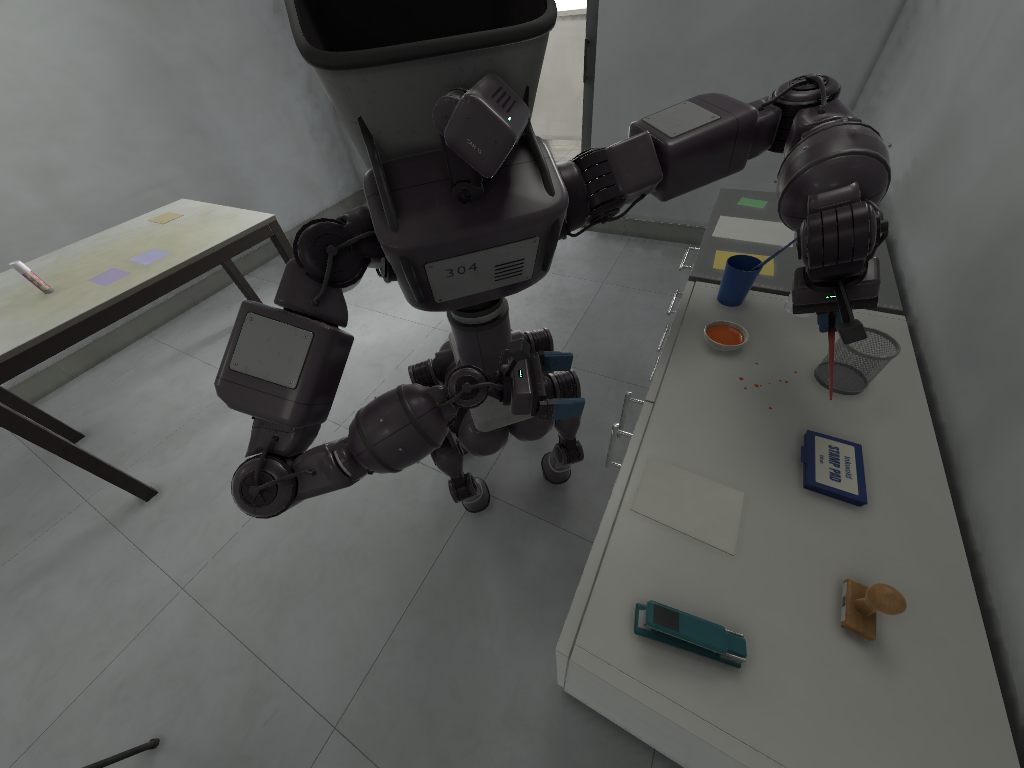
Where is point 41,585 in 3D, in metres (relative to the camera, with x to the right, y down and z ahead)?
(-1.807, 0.774, 1.395)

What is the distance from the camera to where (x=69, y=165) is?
2.01 m

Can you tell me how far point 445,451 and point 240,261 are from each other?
9.507ft

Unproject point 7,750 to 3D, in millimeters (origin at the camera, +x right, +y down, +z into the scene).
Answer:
(-1491, 1083, 1074)

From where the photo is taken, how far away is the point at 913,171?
3.296ft

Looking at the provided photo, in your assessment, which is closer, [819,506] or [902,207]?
[819,506]

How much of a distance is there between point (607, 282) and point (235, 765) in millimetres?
2609

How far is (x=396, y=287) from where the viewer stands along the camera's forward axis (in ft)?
8.52

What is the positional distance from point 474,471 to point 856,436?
1.22 meters

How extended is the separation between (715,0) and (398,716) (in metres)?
3.21

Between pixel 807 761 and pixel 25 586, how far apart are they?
243.8 cm

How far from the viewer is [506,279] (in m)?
0.71

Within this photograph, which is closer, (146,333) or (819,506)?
(819,506)

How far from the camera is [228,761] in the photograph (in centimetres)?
101.1

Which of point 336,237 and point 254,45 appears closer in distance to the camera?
point 336,237

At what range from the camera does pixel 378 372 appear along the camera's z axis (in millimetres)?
2017

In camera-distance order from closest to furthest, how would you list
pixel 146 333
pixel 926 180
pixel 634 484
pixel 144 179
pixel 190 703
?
pixel 634 484 → pixel 926 180 → pixel 190 703 → pixel 144 179 → pixel 146 333

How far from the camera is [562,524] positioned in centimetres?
136.0

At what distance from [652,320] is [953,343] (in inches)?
57.63

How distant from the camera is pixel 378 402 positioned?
0.56 meters

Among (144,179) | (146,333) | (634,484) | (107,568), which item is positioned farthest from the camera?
(146,333)

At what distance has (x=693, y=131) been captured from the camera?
0.61 m

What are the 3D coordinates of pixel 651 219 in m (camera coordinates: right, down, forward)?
(1.006, -1.186, 2.620)
